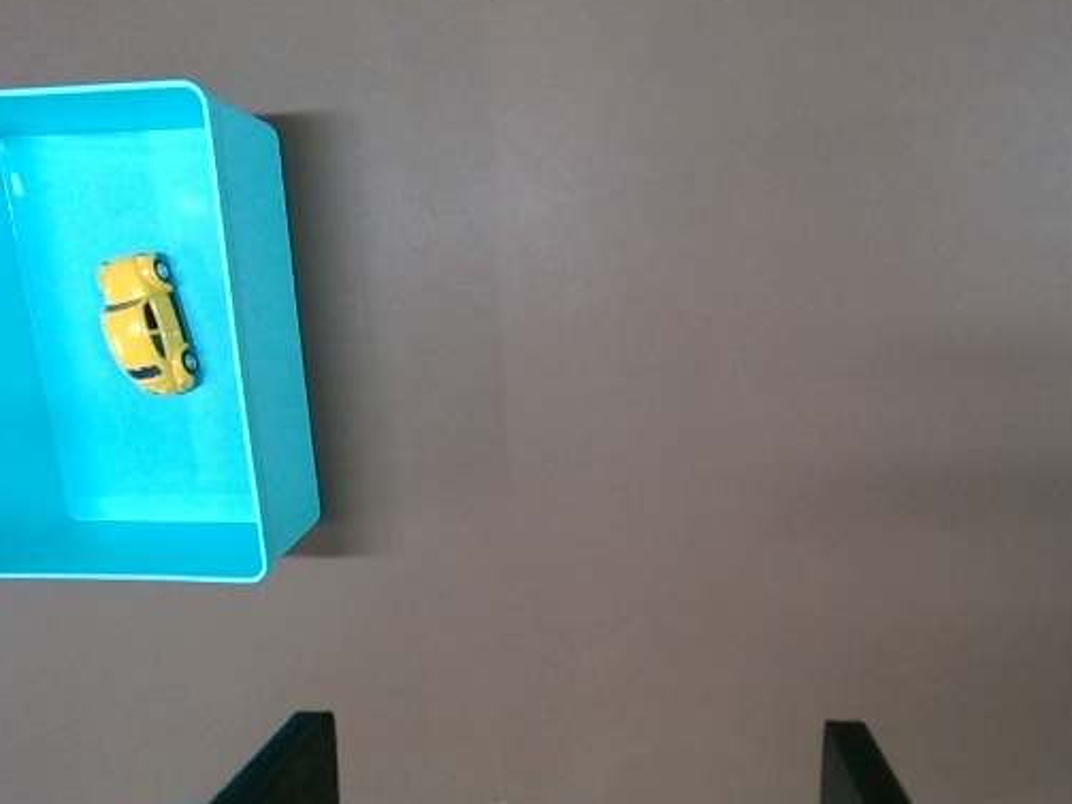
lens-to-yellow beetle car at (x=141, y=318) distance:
59 cm.
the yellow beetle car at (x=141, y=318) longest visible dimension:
10 cm.
